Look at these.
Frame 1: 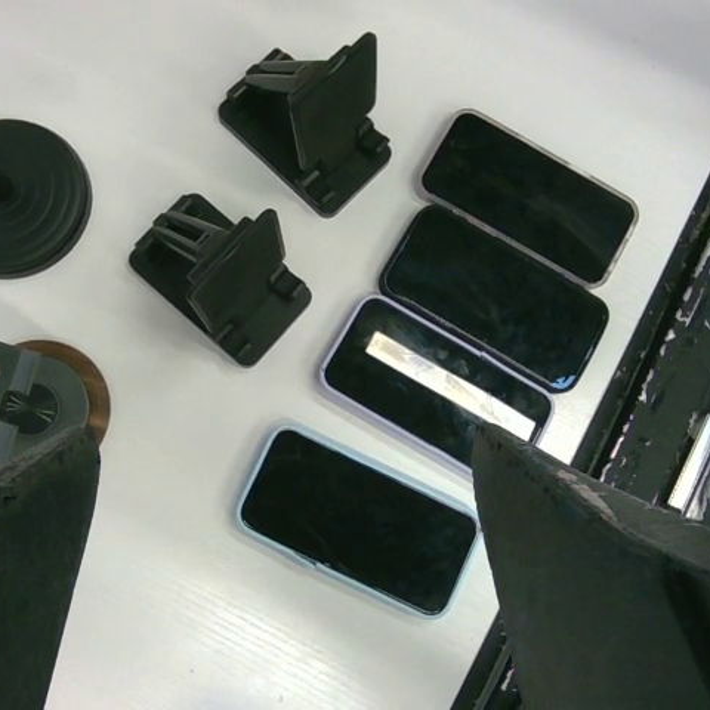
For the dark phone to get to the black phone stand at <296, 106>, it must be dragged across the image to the left.
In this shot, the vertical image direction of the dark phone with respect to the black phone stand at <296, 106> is down.
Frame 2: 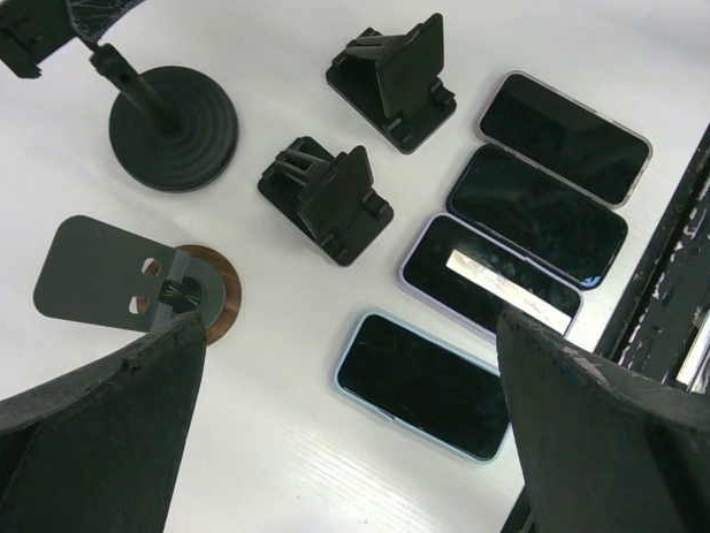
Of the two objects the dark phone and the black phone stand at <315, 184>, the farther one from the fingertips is the dark phone.
